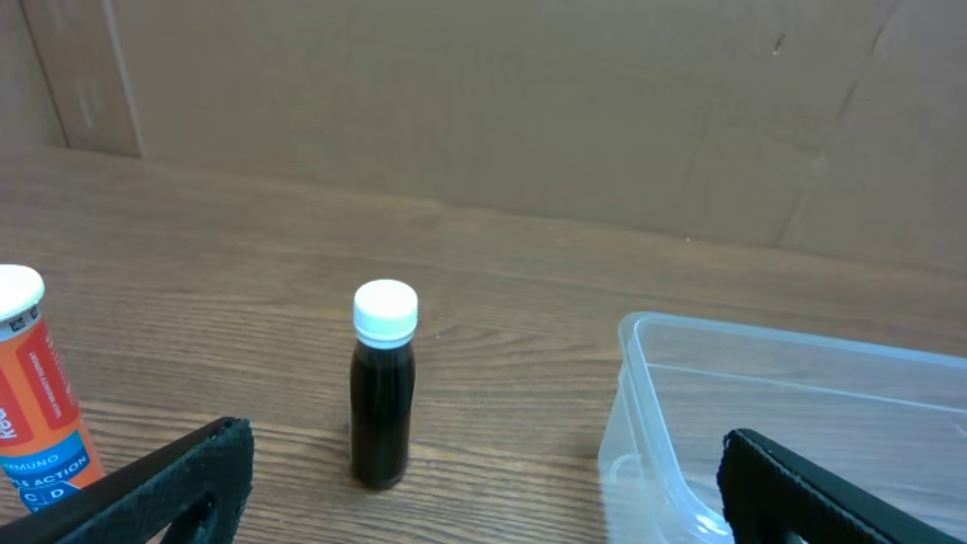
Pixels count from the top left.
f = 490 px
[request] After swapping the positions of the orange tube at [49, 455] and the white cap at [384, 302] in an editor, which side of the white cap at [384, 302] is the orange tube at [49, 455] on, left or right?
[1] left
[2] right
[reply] [2]
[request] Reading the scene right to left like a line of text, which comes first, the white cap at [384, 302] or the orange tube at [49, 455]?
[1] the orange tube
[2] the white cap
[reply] [2]
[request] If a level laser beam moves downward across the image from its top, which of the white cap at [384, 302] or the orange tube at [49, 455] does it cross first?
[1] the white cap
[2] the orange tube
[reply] [1]
